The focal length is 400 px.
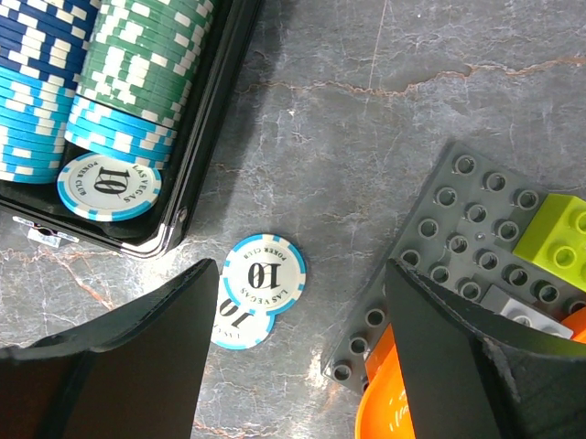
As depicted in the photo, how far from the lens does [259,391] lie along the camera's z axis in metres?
0.21

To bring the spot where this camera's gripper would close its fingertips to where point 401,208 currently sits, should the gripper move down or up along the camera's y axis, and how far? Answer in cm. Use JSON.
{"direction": "up", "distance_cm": 2.3}

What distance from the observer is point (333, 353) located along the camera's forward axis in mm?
191

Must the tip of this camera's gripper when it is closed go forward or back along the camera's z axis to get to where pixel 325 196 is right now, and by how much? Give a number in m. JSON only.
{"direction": "forward", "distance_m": 0.040}

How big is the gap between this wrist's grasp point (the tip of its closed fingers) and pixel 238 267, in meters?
0.05

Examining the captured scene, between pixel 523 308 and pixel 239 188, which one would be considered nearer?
pixel 523 308

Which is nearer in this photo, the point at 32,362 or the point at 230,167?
the point at 32,362

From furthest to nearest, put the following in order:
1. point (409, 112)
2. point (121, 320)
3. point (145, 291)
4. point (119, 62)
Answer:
point (145, 291)
point (409, 112)
point (119, 62)
point (121, 320)

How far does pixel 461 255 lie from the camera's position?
0.588ft

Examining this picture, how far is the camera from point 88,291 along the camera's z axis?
20.5cm

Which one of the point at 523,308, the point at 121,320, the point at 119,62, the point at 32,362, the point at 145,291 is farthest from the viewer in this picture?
the point at 145,291

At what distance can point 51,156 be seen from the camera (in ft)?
0.54

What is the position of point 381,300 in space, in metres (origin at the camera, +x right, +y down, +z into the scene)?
(0.042, 0.038, 0.186)

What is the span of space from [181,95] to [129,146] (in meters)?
0.03

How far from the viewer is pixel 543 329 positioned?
16.0 cm

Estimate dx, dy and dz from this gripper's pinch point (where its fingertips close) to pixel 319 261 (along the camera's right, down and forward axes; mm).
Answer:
(10, 3, 45)

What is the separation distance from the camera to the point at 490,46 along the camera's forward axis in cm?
17.5

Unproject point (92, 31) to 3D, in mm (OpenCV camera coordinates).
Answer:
(-73, -69, 146)

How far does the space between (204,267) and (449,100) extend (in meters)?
0.13

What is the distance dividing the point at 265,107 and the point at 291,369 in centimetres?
13.1

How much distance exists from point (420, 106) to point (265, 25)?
0.08 meters

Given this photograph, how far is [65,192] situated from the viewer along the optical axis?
0.16m

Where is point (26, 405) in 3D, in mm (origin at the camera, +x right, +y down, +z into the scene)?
(-35, 25, 53)

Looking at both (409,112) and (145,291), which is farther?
(145,291)

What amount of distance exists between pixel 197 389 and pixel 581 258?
15.5cm

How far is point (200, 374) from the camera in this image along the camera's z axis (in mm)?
126

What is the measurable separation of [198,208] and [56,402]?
14.3cm
